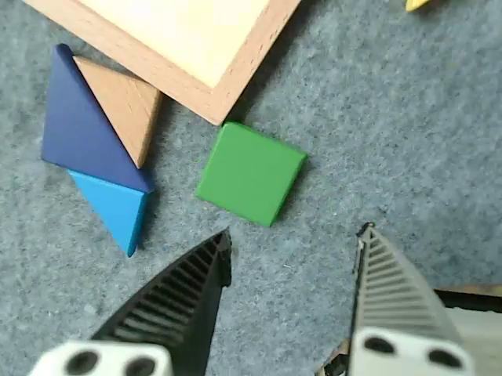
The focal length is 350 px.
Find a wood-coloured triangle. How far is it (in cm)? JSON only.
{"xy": [121, 106], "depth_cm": 13.8}
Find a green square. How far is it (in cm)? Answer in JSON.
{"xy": [251, 172], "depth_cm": 14.2}
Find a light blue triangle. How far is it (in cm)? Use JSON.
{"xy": [118, 207], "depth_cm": 15.3}
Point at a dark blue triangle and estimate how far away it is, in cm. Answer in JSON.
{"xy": [82, 133], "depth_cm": 14.2}
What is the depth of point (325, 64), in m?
0.135
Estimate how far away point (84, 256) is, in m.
0.174
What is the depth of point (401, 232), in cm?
15.6
